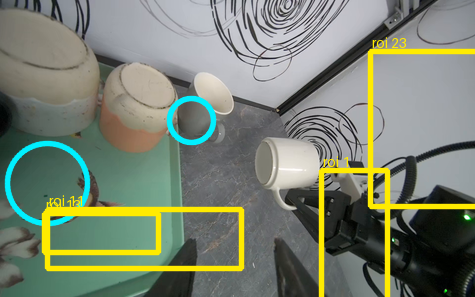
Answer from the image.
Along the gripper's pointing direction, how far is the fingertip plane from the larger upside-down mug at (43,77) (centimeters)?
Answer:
That'd be 9.9 centimetres.
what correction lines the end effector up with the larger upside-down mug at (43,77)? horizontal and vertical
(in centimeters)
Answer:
The move is 17.3 centimetres left and 7.6 centimetres up.
